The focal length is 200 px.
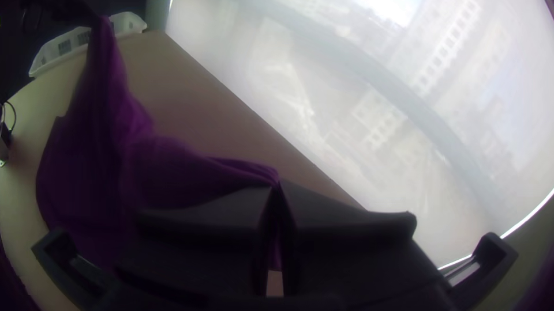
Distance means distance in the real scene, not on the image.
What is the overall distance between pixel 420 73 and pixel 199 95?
57.0 cm

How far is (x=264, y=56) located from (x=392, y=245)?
70.8 cm

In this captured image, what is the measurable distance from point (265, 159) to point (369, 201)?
1.584ft

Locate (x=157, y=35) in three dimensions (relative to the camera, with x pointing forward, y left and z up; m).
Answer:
(0.567, 0.440, 0.356)

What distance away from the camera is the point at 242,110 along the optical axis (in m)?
0.453

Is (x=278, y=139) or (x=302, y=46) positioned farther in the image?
(x=302, y=46)

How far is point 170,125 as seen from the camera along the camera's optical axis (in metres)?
0.358

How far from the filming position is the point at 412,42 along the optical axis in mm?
393

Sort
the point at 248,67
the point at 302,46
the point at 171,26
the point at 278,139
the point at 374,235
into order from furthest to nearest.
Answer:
the point at 171,26 > the point at 248,67 > the point at 302,46 > the point at 278,139 > the point at 374,235

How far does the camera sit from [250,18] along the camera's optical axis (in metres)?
0.643

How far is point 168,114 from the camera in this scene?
1.220ft

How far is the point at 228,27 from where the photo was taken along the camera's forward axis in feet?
2.323

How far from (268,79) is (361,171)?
0.465 metres

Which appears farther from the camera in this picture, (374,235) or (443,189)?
(443,189)

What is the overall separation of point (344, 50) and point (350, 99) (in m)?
0.150

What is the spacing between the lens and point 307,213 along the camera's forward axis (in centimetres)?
4.8

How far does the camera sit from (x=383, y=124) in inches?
20.80

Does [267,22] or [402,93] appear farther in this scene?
[267,22]

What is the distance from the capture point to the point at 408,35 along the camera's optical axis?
39.3 centimetres

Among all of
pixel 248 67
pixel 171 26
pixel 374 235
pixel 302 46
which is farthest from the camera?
pixel 171 26

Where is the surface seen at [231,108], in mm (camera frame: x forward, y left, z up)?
(446, 107, 54)

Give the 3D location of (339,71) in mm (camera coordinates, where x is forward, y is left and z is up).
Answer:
(551, -182, 180)

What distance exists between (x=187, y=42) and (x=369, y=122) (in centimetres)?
92.8
